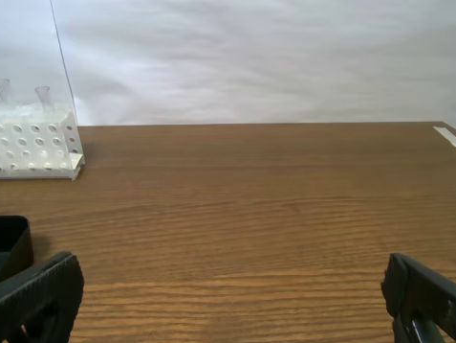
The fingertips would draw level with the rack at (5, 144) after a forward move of 27 centimeters.
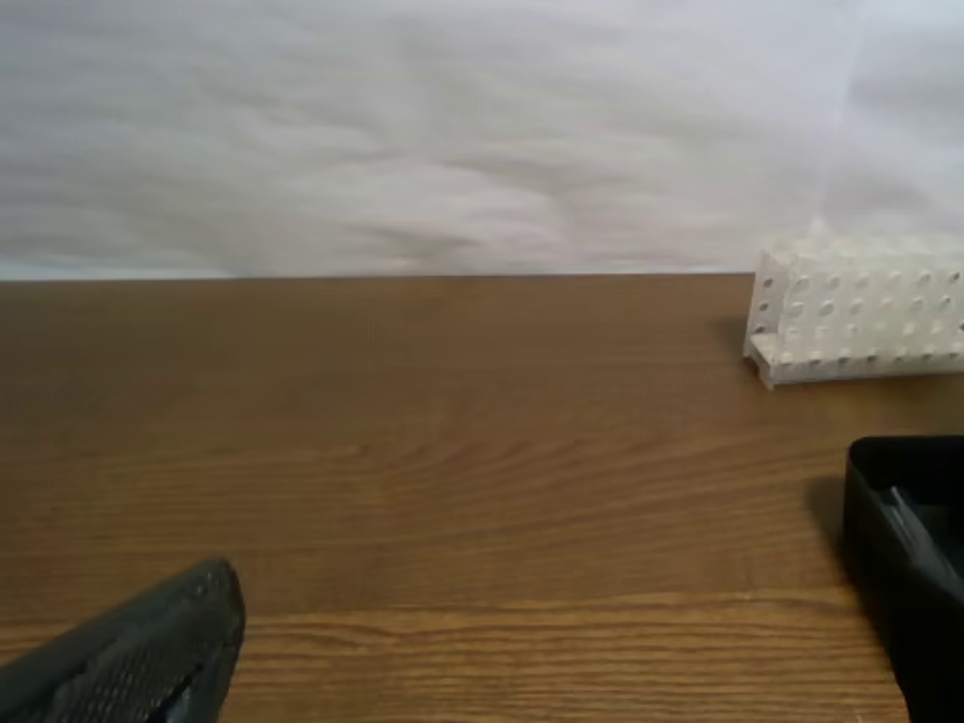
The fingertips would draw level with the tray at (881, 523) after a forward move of 17 centimeters.
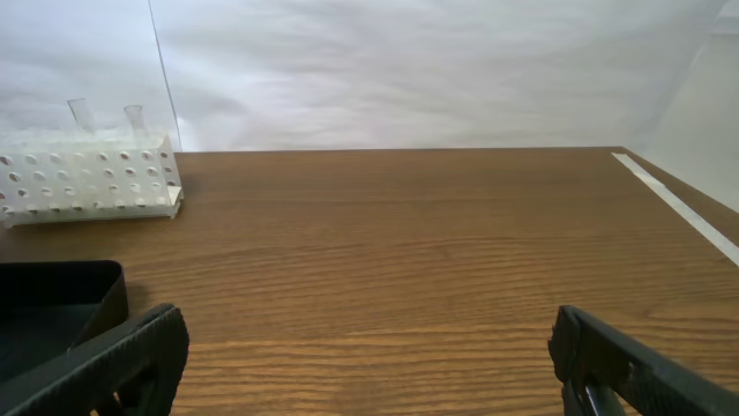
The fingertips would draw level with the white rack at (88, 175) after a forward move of 27 centimeters.
